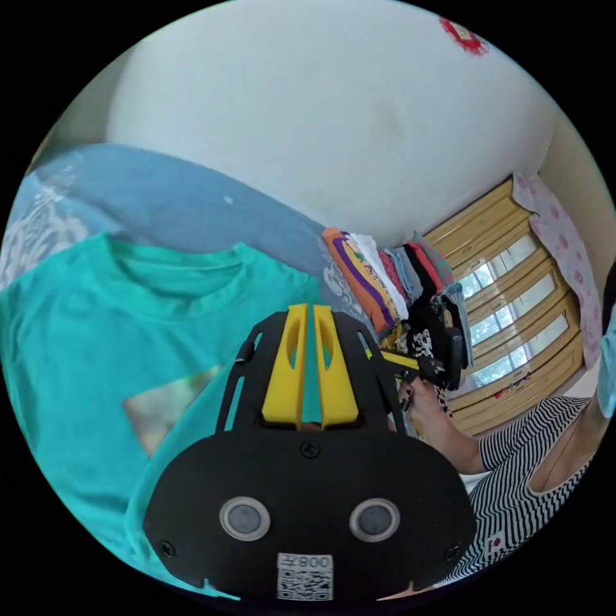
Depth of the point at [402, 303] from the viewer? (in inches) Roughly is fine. 28 in.
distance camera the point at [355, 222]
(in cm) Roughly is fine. 100 cm.
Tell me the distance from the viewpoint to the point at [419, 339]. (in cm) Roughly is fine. 67 cm.
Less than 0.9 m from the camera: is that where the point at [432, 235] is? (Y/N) N.
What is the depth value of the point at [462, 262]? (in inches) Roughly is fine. 51 in.
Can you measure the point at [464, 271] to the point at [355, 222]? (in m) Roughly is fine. 1.18 m.
